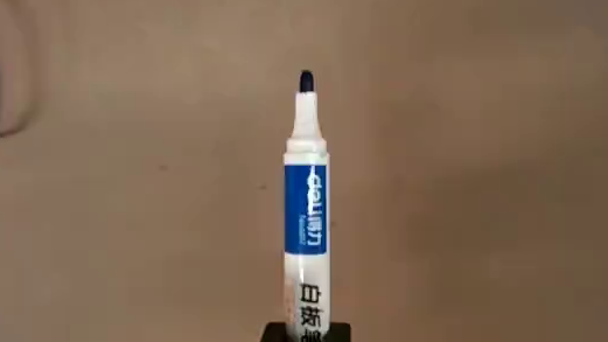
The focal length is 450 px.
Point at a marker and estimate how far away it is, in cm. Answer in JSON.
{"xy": [306, 158], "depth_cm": 13.6}
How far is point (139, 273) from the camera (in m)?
0.267
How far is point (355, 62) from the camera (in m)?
0.214
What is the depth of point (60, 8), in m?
0.223
